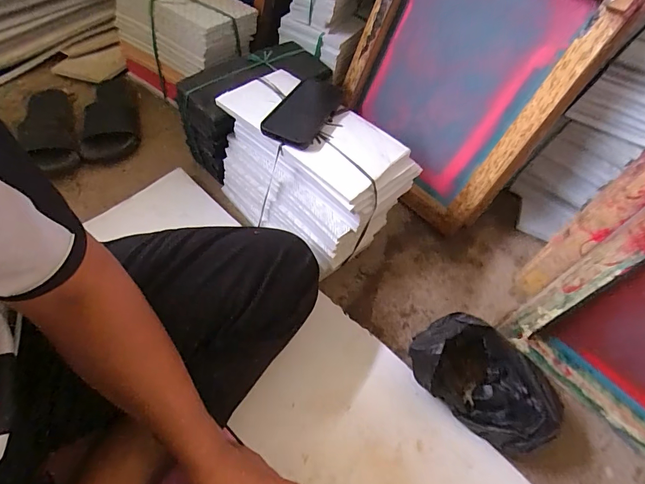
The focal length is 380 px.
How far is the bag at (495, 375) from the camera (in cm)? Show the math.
Endpoints: (425, 328), (551, 440)
Real size ≈ 24.2 cm
Size in pixels = √((551 - 425)² + (440 - 328)²) = 169 px
Distance = focal length × real size / size in pixels = 380 × 24.2 / 169 = 54.4 cm
